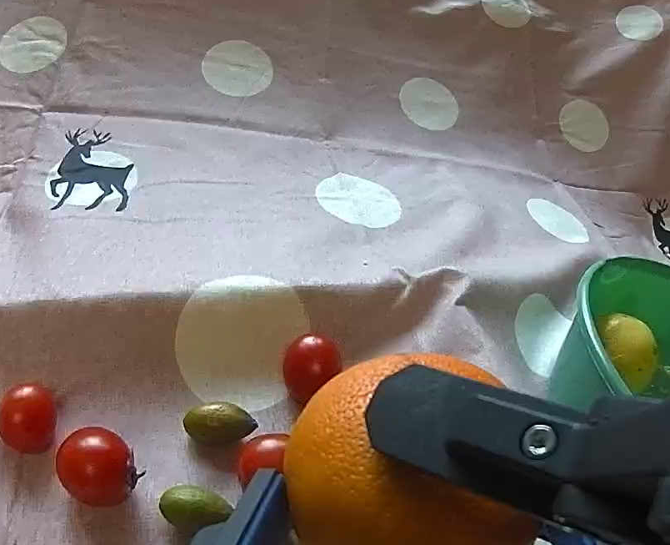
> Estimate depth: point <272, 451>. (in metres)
Looks like 0.184m.
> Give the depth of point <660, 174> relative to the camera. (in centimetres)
52.0cm.
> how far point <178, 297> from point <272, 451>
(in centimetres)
It comes to 8.8cm.
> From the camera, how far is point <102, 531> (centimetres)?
16.7cm.
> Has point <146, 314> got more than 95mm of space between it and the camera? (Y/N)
Y
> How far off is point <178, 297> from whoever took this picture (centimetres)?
The depth is 23.2cm.
